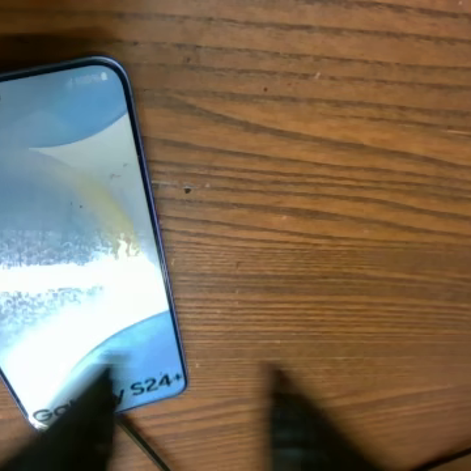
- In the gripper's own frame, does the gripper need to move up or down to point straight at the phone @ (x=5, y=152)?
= up
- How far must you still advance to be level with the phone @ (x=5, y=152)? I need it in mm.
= 54
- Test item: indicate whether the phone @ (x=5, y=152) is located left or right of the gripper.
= left
